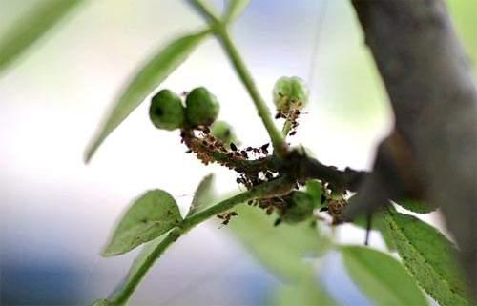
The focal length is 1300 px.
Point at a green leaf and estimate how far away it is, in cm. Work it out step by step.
Pixel: (147, 83)
Opposite edges: (85, 160), (205, 30)
Apparent size = sqrt((205 - 85)^2 + (160 - 30)^2) = 177 px
True size: about 2.2 cm
Depth = focal length * true size / apparent size = 1300 * 2.2 / 177 = 16.2 cm
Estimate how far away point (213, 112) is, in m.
0.168
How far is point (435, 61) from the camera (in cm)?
12.3
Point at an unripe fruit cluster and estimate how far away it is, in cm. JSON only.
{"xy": [180, 113], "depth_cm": 16.7}
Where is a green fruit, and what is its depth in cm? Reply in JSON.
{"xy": [201, 107], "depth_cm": 16.7}
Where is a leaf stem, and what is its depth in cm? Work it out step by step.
Pixel: (197, 220)
Opposite edges: (111, 300), (284, 176)
Apparent size = sqrt((284 - 111)^2 + (300 - 176)^2) = 213 px
True size: about 2.6 cm
Depth = focal length * true size / apparent size = 1300 * 2.6 / 213 = 15.9 cm
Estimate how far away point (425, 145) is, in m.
0.120
